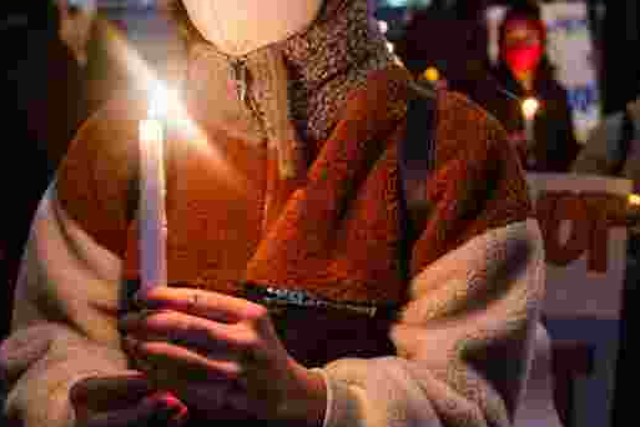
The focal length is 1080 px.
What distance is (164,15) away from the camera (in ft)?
6.64

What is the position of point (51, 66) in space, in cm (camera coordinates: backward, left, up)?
(-644, 162, 89)

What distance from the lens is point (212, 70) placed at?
6.06 feet

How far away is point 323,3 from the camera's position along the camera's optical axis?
1.83 metres

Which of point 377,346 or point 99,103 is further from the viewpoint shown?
point 99,103

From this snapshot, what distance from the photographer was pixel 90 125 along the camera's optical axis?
6.17ft

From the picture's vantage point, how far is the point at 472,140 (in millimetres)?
1678

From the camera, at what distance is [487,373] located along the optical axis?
1.61 meters

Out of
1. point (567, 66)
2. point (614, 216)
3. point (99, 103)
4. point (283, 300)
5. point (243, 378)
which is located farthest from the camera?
point (567, 66)

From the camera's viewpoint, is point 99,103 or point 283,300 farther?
point 99,103

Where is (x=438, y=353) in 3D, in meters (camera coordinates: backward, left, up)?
(-1.58, -0.17, -0.20)

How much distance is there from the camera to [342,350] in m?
1.66

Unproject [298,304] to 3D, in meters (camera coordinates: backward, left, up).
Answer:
(-1.62, 0.03, -0.13)

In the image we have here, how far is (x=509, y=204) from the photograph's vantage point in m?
1.65

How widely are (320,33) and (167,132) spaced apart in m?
0.31

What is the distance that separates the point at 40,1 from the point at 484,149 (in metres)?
5.96

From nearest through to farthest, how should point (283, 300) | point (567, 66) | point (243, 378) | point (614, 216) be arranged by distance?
point (243, 378)
point (283, 300)
point (614, 216)
point (567, 66)

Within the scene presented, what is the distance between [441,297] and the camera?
1601 millimetres

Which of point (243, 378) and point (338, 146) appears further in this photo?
point (338, 146)

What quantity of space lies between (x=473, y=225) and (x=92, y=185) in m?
0.65

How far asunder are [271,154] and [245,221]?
0.13 metres

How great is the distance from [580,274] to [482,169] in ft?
7.53

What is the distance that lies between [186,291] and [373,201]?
447 millimetres
